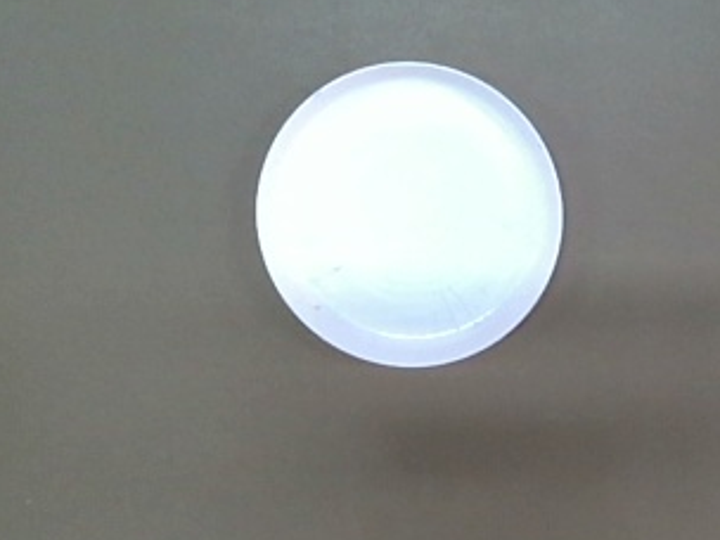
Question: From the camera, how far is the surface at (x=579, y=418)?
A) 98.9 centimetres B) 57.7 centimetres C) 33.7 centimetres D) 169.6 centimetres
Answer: B) 57.7 centimetres

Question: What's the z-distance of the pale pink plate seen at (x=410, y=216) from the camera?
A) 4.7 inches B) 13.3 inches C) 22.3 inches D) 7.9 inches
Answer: C) 22.3 inches

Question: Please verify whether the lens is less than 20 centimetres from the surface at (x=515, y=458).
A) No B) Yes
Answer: A) No

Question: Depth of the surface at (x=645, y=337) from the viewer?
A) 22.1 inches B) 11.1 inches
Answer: A) 22.1 inches

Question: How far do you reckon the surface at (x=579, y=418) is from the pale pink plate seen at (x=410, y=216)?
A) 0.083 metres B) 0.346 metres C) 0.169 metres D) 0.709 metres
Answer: C) 0.169 metres

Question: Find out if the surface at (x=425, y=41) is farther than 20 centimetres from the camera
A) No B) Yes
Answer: B) Yes

